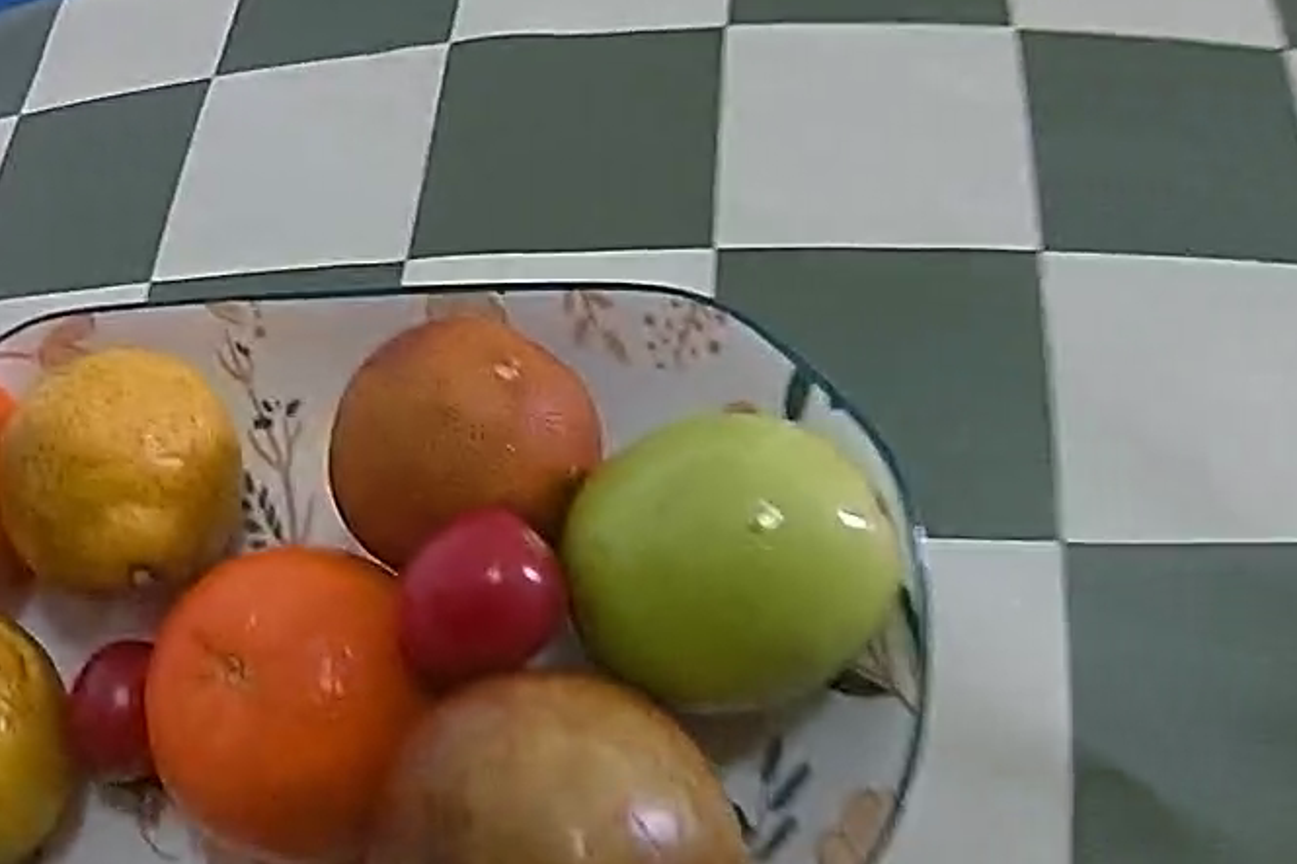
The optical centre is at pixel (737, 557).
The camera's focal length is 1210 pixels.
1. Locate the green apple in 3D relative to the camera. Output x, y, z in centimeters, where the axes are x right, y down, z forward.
0.1, -0.3, 20.4
